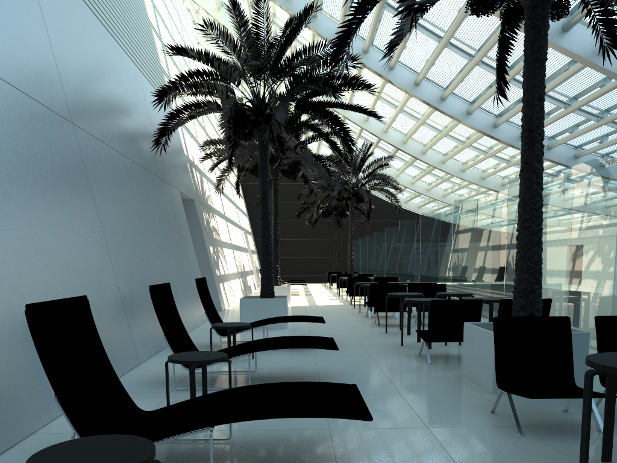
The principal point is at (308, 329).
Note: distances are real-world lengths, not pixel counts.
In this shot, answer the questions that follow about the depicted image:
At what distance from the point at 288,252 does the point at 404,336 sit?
2678 cm

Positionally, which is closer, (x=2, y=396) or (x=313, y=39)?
(x=2, y=396)

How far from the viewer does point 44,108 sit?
6077mm

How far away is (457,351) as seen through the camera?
8113mm

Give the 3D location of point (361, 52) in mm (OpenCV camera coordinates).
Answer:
(1662, -8711, 16555)

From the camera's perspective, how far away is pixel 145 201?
9.60 meters

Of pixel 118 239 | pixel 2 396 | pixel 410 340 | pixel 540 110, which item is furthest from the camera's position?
pixel 410 340

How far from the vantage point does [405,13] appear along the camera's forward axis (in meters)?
4.69

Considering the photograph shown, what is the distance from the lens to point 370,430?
4.35m

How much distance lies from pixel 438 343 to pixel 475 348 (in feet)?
9.56

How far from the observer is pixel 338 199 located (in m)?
24.4

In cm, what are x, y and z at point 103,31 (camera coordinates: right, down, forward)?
(-368, -533, 941)

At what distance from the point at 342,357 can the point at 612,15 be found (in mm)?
5740

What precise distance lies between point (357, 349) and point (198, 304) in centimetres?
516

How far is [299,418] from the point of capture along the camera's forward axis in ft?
15.4

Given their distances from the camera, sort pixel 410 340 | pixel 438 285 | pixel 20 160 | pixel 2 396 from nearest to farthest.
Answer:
1. pixel 2 396
2. pixel 20 160
3. pixel 410 340
4. pixel 438 285

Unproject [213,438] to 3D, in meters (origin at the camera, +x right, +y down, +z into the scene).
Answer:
(-0.74, 0.85, 4.10)

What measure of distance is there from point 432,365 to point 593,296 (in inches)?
85.7

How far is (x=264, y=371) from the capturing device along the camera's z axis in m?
6.74

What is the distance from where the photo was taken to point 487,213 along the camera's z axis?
33.8 feet

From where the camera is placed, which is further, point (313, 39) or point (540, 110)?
point (313, 39)

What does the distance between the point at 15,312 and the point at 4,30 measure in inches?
127
